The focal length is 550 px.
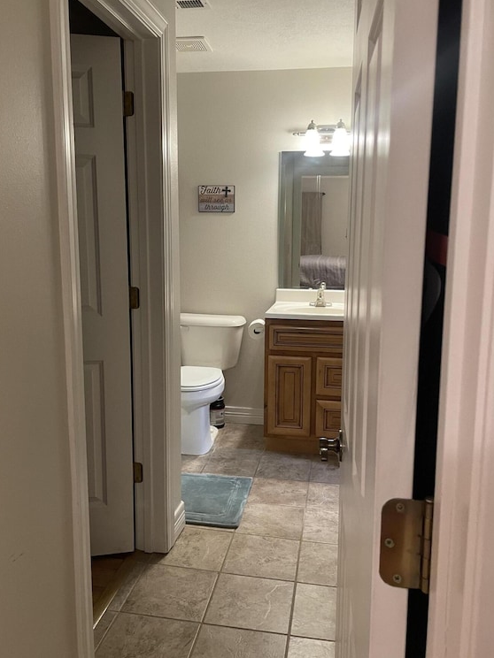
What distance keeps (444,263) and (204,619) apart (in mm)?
1888

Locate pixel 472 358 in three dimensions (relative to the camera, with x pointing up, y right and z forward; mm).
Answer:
(-23, 177, 434)

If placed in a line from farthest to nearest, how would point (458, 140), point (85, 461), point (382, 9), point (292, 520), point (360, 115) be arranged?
point (292, 520) → point (85, 461) → point (360, 115) → point (382, 9) → point (458, 140)

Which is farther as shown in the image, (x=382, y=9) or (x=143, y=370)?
(x=143, y=370)

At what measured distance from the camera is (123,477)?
2.30 metres

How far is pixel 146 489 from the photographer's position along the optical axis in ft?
7.60

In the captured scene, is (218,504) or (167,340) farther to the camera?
(218,504)

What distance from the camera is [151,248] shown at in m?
2.18

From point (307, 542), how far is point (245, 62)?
2820 millimetres

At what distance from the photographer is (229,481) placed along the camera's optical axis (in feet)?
9.97

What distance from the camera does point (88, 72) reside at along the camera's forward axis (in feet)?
6.84

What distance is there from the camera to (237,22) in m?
2.77

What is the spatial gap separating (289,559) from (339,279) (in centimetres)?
197

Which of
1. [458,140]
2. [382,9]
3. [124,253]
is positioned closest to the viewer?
[458,140]

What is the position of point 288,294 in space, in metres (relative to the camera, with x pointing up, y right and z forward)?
(0.23, 0.28, 3.79)

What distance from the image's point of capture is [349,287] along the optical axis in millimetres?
1107

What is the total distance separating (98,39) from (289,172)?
72.4 inches

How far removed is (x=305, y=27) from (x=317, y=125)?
81 cm

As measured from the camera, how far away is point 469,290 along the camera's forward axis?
1.40 feet

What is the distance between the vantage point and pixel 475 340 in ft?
1.41

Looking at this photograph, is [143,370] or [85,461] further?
[143,370]

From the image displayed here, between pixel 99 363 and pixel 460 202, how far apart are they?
198cm

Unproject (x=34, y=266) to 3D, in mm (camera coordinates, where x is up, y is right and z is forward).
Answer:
(147, -502, 1303)
